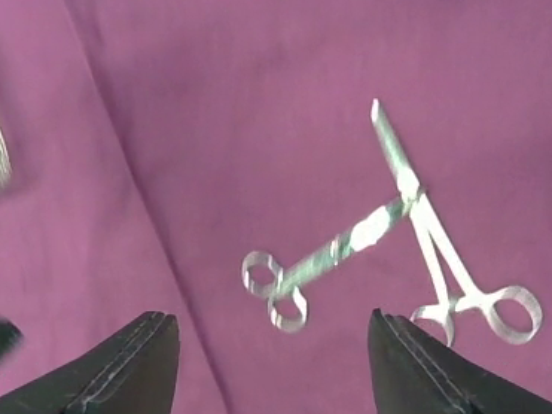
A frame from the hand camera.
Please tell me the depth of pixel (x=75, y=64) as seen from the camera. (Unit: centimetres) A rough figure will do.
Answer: around 38 centimetres
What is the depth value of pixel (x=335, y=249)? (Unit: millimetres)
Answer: around 334 millimetres
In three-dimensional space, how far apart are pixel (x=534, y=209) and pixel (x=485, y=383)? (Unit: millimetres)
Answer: around 204 millimetres
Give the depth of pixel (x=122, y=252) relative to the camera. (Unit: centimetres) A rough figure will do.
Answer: around 42 centimetres
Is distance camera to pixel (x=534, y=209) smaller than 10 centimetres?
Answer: nope
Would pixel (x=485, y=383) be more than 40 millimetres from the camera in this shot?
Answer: yep
